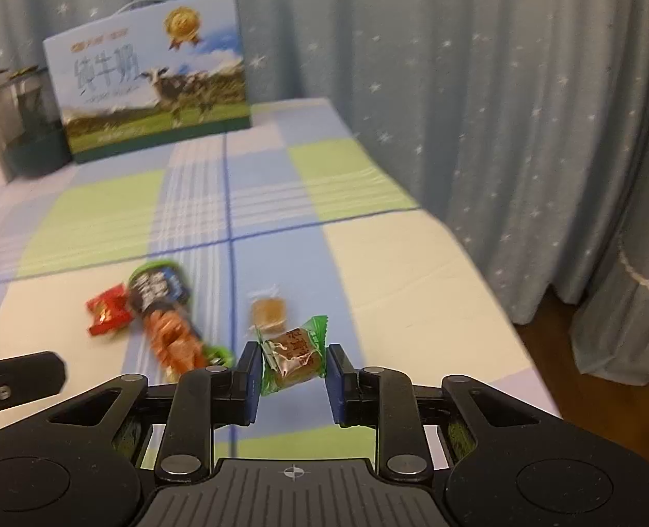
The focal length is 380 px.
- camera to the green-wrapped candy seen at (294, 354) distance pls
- 14.3 cm.
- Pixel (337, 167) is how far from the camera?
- 40.4 cm.
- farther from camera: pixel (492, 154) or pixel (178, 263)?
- Pixel (492, 154).
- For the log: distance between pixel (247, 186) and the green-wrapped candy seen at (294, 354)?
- 27.2 cm.
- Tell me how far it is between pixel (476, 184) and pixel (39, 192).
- 100.0 cm.
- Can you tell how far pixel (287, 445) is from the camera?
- 17.8 cm.
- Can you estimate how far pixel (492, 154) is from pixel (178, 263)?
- 89.5 cm.
